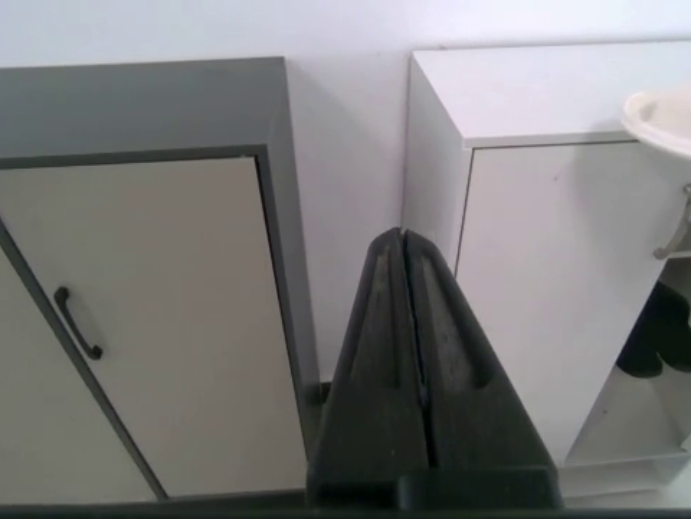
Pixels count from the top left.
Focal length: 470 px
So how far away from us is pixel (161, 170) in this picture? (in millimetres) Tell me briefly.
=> The distance between the lens and pixel (161, 170) is 433 mm.
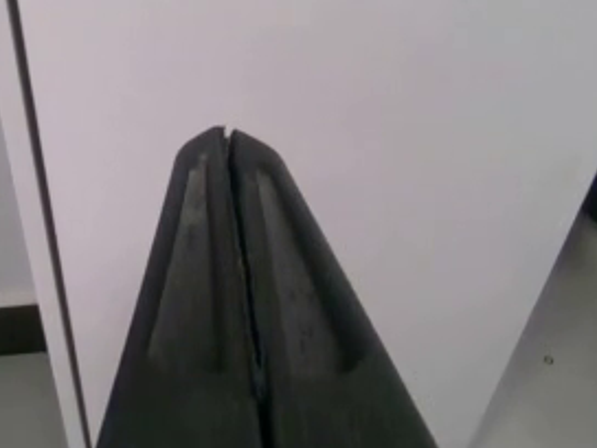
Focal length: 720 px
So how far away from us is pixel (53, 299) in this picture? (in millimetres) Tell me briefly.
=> The distance between the lens and pixel (53, 299) is 315 mm.
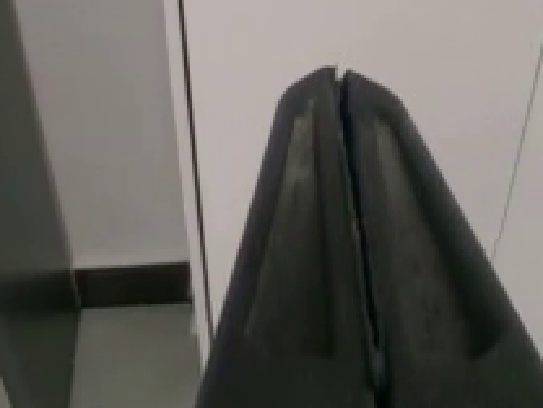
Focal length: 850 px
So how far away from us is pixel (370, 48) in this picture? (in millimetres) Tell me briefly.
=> The distance between the lens and pixel (370, 48) is 542 mm.
